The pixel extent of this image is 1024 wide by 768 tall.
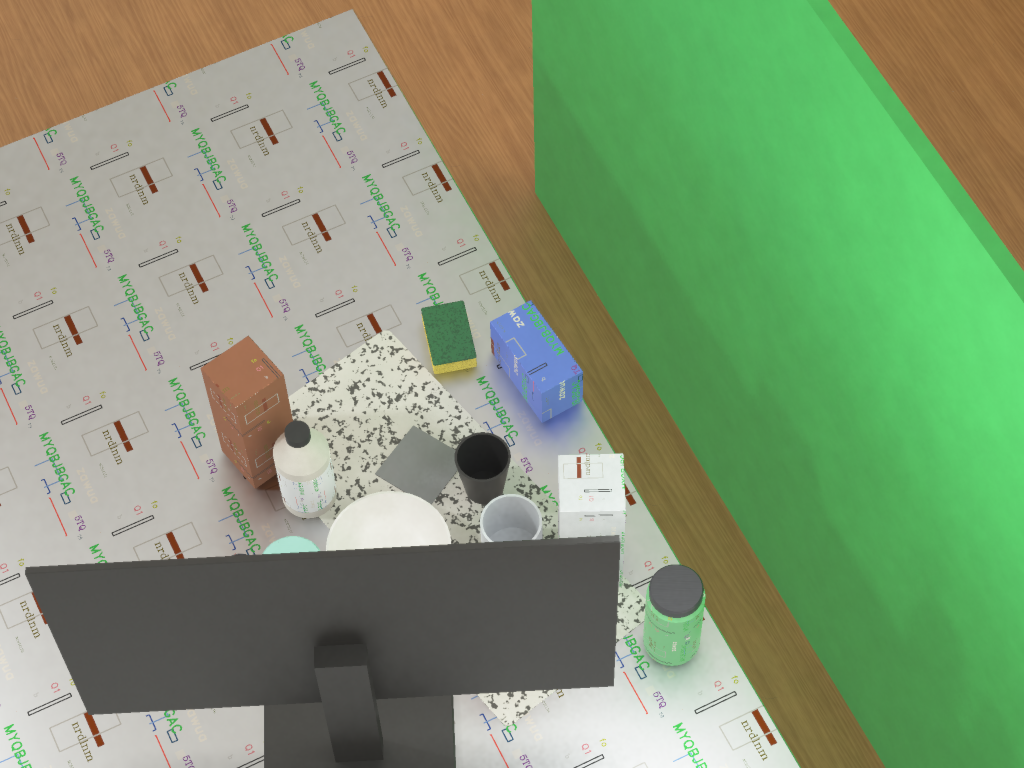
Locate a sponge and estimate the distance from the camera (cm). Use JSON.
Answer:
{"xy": [449, 337], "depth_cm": 298.3}

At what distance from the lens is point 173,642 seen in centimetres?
247.6

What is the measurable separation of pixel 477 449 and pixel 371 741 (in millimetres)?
399

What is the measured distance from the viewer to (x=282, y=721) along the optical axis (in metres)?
2.746

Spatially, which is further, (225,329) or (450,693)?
(225,329)

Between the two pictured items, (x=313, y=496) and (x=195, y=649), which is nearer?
(x=195, y=649)

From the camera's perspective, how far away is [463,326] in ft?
9.812

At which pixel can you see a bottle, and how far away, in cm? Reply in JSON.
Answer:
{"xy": [304, 470], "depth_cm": 279.0}

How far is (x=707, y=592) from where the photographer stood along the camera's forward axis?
139.23 inches

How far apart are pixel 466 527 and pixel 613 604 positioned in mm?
459

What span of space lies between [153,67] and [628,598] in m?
1.643

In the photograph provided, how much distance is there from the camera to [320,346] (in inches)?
118.60

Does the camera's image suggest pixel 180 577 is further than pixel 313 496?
No

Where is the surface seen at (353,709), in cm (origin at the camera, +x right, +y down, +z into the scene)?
(-17.3, 35.5, 258.8)

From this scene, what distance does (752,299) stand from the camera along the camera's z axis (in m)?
3.101

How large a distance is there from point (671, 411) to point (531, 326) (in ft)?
2.575

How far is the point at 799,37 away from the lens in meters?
2.596

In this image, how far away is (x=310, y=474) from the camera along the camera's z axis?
2795mm

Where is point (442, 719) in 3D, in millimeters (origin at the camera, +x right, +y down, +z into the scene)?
(-80, 388, 2744)
